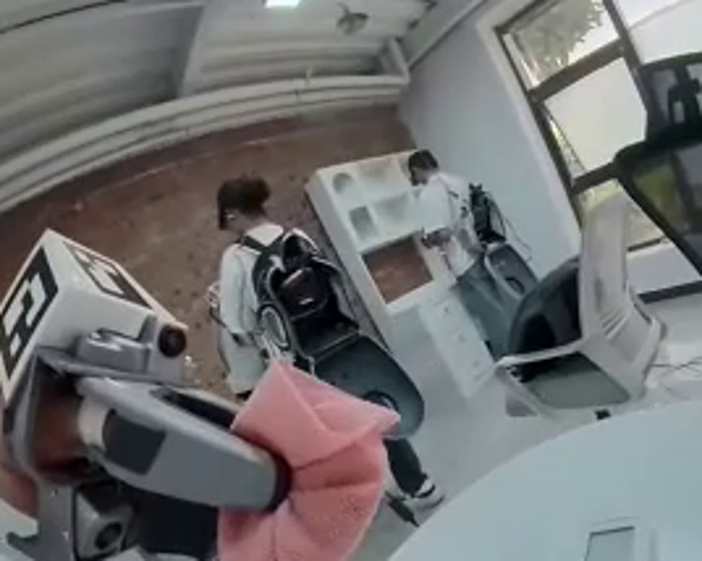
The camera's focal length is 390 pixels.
Comparing how far the surface at x=661, y=517 and the surface at x=467, y=263 are from the camera, the nearer is the surface at x=661, y=517.
Seen from the camera, the surface at x=347, y=494 lies at a depth of 147 millimeters.
Judging by eye, the surface at x=527, y=370 is 1103 millimeters from the camera.
The surface at x=195, y=517 and the surface at x=588, y=389 are 1061 millimeters apart.
